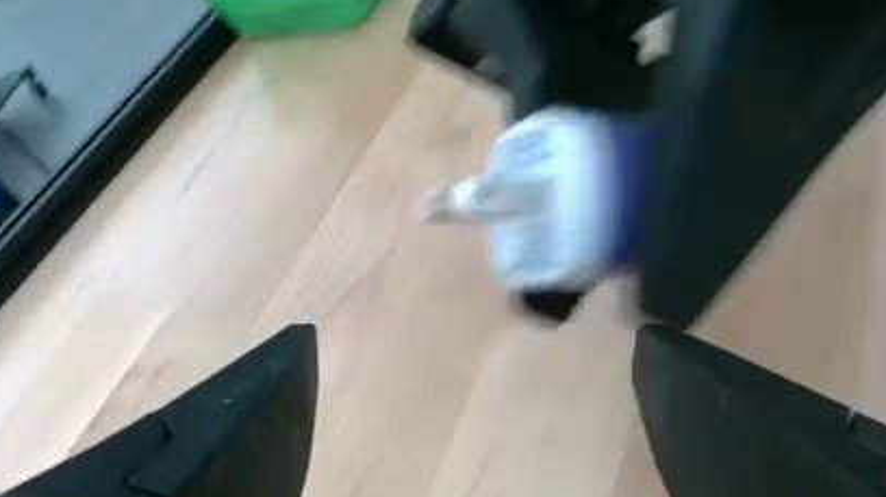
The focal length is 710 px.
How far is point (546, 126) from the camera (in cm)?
12.0
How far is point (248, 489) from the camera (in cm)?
7.5
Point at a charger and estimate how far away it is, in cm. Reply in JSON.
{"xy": [559, 218], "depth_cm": 11.8}
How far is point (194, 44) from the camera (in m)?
0.418
